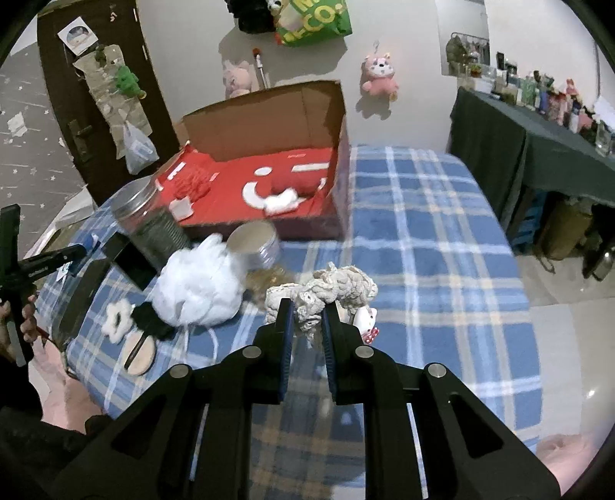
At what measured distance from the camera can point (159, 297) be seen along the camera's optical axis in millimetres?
174

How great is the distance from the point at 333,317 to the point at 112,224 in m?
0.596

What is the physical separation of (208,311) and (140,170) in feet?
4.743

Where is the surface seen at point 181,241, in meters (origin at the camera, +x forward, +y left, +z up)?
(0.240, 0.139, 0.004)

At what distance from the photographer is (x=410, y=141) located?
1.146 meters

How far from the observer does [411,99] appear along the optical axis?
96.9 centimetres

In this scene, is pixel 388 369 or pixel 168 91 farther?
pixel 168 91

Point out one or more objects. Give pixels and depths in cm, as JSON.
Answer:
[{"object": "checked tablecloth", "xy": [423, 231], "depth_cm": 24.4}]

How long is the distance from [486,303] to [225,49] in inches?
60.60

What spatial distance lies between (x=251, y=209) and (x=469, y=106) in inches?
42.82

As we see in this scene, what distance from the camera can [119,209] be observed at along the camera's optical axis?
6.74 inches

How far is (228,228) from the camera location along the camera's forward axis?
26.4 centimetres

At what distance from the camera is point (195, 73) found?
108.1 centimetres

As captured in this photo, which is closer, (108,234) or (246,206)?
(246,206)

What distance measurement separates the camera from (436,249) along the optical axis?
22.3 centimetres

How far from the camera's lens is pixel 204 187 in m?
0.392

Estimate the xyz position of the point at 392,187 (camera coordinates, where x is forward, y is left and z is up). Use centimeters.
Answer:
(31.2, -12.3, 8.1)

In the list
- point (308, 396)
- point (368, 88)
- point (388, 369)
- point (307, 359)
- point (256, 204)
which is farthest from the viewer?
point (368, 88)
